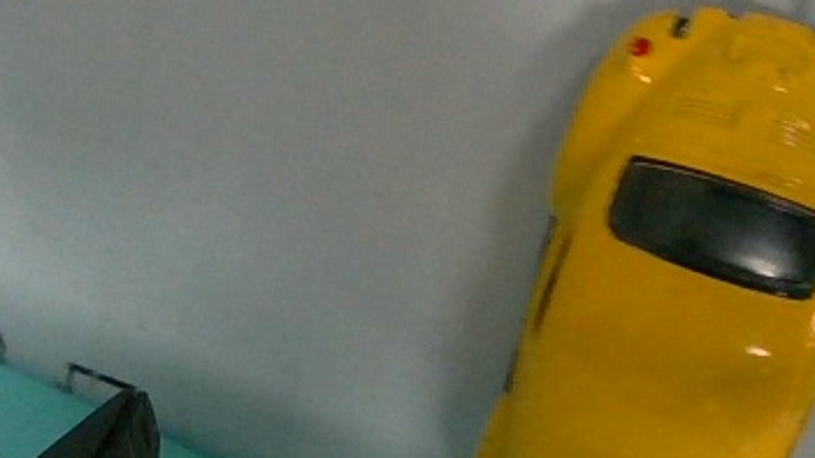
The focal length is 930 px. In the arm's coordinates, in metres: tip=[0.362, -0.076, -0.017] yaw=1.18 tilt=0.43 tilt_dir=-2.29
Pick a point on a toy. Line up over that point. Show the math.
Toy: at (700, 315)
Where the gripper would land: (555, 326)
Gap right in the picture ≈ 0.016 m
Gap up in the picture ≈ 0.006 m
Picture right, in the arm's axes = (cos(yaw), sin(yaw)) = (cos(1.18), sin(1.18)) = (0.381, 0.925)
Picture up, in the arm's axes = (-sin(yaw), cos(yaw)) = (-0.925, 0.381)
Move = gap right × picture right + gap up × picture up = 0.016 × (0.381, 0.925) + 0.006 × (-0.925, 0.381) = (0.001, 0.017) m
Target = tip + move = (0.362, -0.076) + (0.001, 0.017) = (0.363, -0.059) m
Distance to move = √(0.001² + 0.017²) = 0.017 m
Lined up before the move (within 0.02 m)? 0.017 < 0.02, so yes
